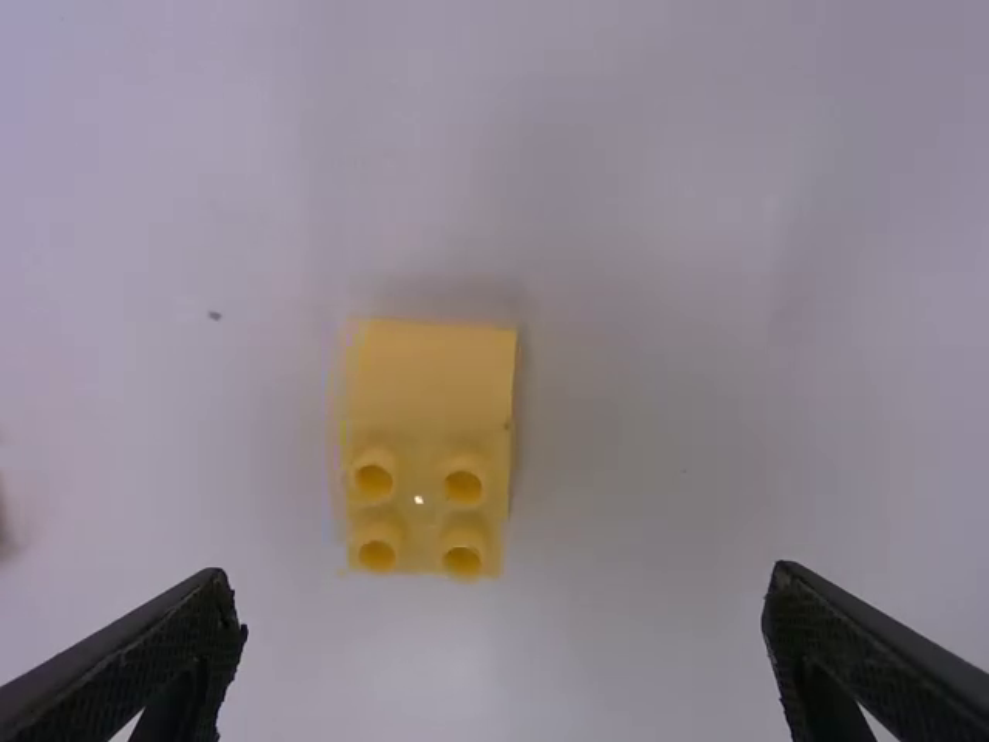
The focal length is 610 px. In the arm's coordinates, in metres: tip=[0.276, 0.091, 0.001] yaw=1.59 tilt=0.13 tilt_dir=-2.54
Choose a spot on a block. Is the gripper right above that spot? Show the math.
Block: at (427, 449)
Going straight down, the gripper lands at: (508, 532)
Error right in the picture ≈ -0.015 m
Error up in the picture ≈ 0.017 m
Picture right, in the arm's axes = (cos(yaw), sin(yaw)) = (cos(1.59), sin(1.59)) = (-0.019, 1.000)
Picture up, in the arm's axes = (-sin(yaw), cos(yaw)) = (-1.000, -0.019)
Move = error right * picture right + error up * picture up = -0.015 * (-0.019, 1.000) + 0.017 * (-1.000, -0.019) = (-0.017, -0.015) m
Goal = tip + move = (0.276, 0.091) + (-0.017, -0.015) = (0.259, 0.076) m
Length of the move = sqrt((-0.017)^2 + (-0.015)^2) = 0.023 m
Lined up (within 0.02 m)? 0.023 >= 0.02, so no
